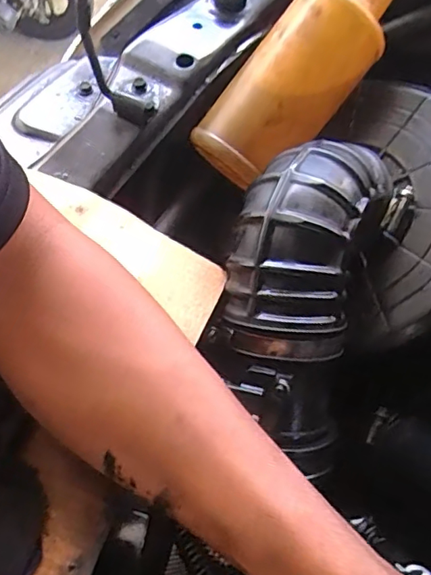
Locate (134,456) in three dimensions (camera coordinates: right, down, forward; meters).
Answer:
(-0.040, 0.081, 0.256)

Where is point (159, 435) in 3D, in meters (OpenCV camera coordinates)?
(-0.027, 0.069, 0.250)

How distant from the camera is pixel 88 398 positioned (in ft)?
0.844

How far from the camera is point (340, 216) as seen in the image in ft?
1.205

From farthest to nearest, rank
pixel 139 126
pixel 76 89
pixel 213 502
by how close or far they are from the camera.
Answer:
pixel 76 89 → pixel 139 126 → pixel 213 502

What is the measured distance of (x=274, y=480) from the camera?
0.811 feet

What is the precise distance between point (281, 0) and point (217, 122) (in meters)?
0.151

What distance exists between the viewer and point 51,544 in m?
0.271

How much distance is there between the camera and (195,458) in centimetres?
24.5

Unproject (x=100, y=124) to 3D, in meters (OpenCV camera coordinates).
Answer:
(-0.095, -0.134, 0.428)

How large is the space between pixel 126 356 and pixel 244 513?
0.087 metres

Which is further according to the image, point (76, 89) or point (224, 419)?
point (76, 89)

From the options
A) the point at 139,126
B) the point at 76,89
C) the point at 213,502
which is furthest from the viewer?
the point at 76,89

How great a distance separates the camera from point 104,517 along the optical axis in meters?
0.286

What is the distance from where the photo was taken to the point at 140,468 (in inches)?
10.08

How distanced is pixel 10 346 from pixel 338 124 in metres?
0.364

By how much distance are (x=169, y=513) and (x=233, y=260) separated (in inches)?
7.00

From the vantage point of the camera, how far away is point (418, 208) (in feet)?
1.432

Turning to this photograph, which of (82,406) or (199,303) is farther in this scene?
(199,303)

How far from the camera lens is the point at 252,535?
0.239m

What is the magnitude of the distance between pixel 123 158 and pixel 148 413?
23.6cm

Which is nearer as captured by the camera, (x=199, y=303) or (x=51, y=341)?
(x=51, y=341)

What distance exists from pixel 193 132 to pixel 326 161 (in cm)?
12.1
